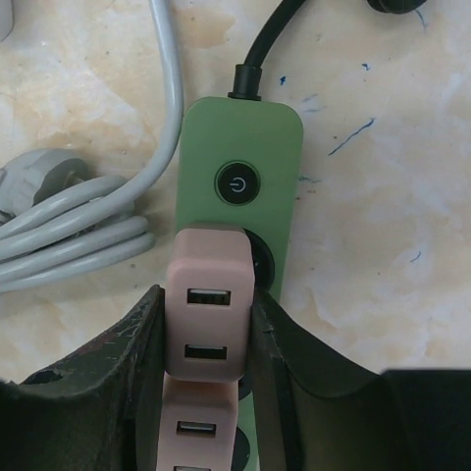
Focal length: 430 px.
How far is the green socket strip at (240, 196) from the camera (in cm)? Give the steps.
True size ≈ 4.5 cm
Edges: (177, 190), (293, 202)
Size in pixels = √((293 − 177)² + (202 − 190)²) = 117 px
Distance = focal length × true size ÷ size in pixels = 430 × 4.5 ÷ 117 = 16.5 cm
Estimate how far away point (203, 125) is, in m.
0.155
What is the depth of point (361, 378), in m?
0.073
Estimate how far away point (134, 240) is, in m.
0.173
